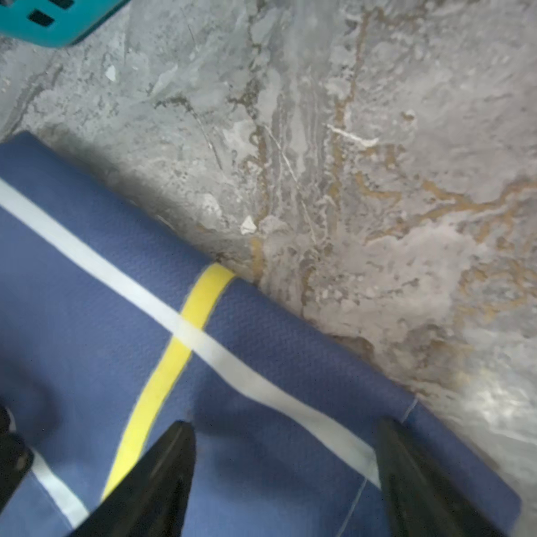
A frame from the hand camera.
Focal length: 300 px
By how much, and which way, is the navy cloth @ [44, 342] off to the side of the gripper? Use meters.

left by 0.106 meters

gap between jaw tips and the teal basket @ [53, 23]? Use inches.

6.6 inches

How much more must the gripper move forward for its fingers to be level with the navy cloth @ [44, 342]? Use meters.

0.037 meters

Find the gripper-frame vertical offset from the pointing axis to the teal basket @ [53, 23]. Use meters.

up by 0.115 meters

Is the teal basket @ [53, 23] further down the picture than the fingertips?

no

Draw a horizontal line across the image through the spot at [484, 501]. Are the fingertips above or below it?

above

